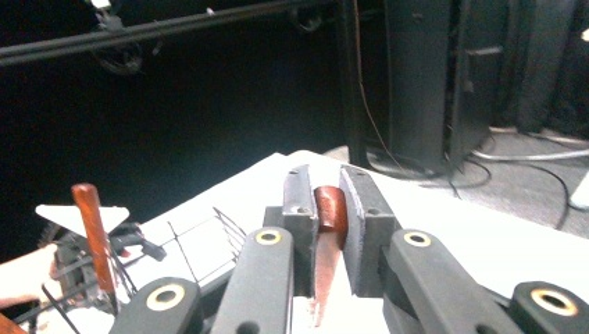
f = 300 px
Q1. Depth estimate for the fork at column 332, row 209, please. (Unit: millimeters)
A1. Looks like 93 millimeters.

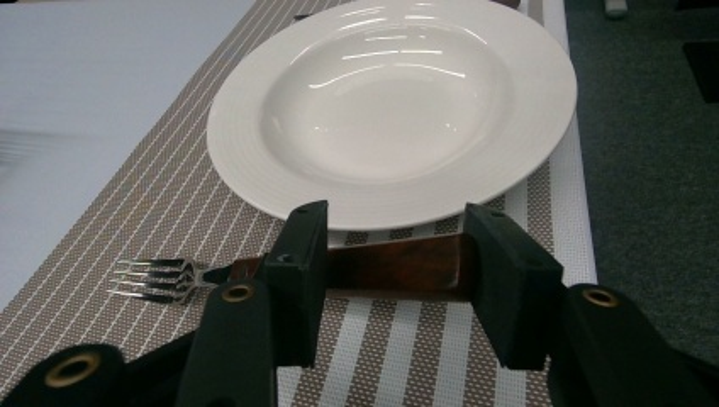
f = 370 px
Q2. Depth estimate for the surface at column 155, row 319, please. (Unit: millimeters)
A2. Looks like 191 millimeters.

